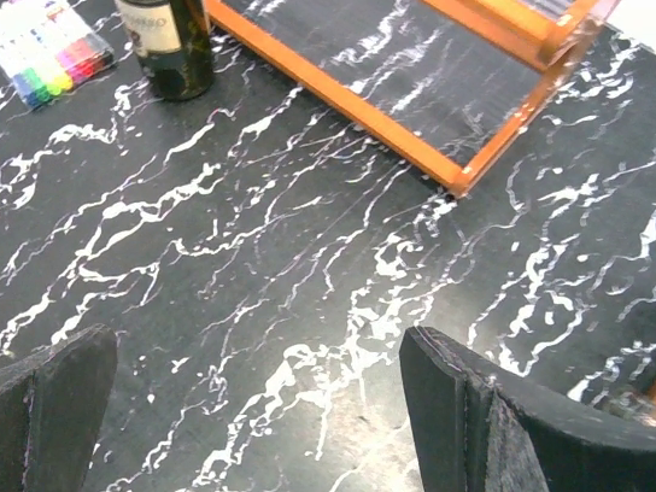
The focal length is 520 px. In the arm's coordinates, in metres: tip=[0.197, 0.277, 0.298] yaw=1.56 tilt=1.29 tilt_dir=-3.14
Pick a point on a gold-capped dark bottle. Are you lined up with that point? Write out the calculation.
Gold-capped dark bottle: pixel (163, 13)
Where the gripper would land if it went straight down: (287, 444)
Error right in the image ~ -0.096 m
Error up in the image ~ 0.326 m
Image right, in the arm's axes = (cos(yaw), sin(yaw)) = (cos(1.56), sin(1.56)) = (0.011, 1.000)
Image up, in the arm's axes = (-sin(yaw), cos(yaw)) = (-1.000, 0.011)
Move = error right * image right + error up * image up = -0.096 * (0.011, 1.000) + 0.326 * (-1.000, 0.011) = (-0.327, -0.092) m
Goal = tip + move = (0.197, 0.277) + (-0.327, -0.092) = (-0.130, 0.185) m
Distance to move = sqrt((-0.327)**2 + (-0.092)**2) = 0.340 m
Lined up (within 0.02 m)? 0.340 >= 0.02, so no
